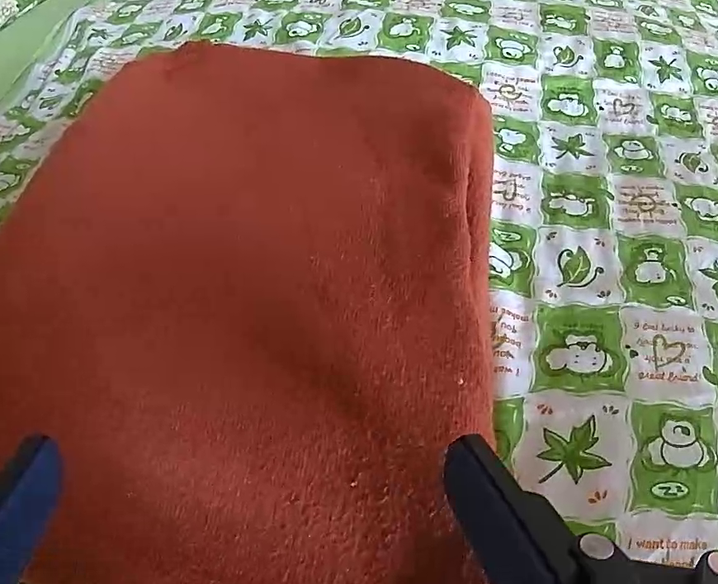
Operator: What distance separates the folded rust-orange knit garment at pixel (242, 349) from the camera? Answer in a sentence.
Robot: That's 15.9 cm.
Operator: is the spot at pixel (368, 114) more distant from the lens than the spot at pixel (67, 426)
Yes or no?
Robot: yes
Operator: Tell me how far into the scene the spot at pixel (318, 325) sits, measured from the camera. Answer in a sentence.
Robot: It's 16.2 cm away.
Operator: The spot at pixel (208, 77) — depth? Tell me briefly.
Robot: Looks like 25.6 cm.
Operator: Can you estimate how far the spot at pixel (446, 399) is from the folded rust-orange knit garment at pixel (242, 349)? Answer in a sentence.
Robot: It comes to 6.6 cm.
Operator: Between the spot at pixel (446, 399) and the spot at pixel (338, 87), what's closest to the camera? Answer in a sentence.
Robot: The spot at pixel (446, 399) is closer.
Operator: Give me the range from the camera to the spot at pixel (40, 27). Tell me briefly.
Robot: 42.8 cm, roughly.
